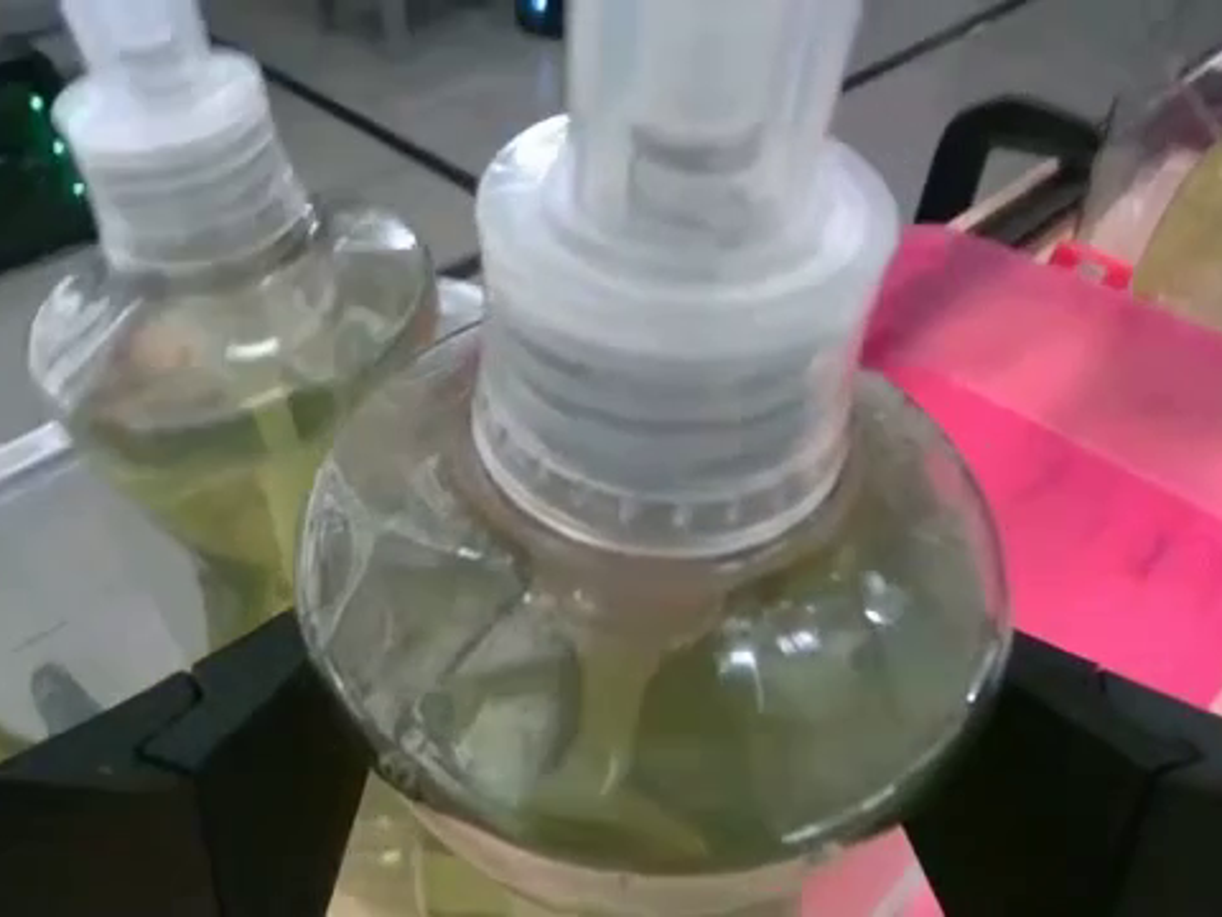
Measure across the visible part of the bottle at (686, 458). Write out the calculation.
Real span ≈ 6.0 cm
Opposite edges: (329, 458), (958, 458)
Apparent span = 958 - 329 = 629 px
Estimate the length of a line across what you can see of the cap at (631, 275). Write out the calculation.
Real span ≈ 2.7 cm
Opposite edges: (486, 274), (878, 279)
Apparent span = √((878 - 486)² + (279 - 274)²) = 392 px
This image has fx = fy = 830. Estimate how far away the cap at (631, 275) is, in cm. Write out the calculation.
Depth = focal length · real span / apparent span = 830 · 2.7 / 392 = 5.7 cm
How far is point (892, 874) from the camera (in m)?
0.211
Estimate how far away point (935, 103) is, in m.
2.417
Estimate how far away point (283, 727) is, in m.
0.072
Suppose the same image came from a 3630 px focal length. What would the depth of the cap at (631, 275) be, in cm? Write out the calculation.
Depth = focal length · real span / apparent span = 3630 · 2.7 / 392 = 25.0 cm
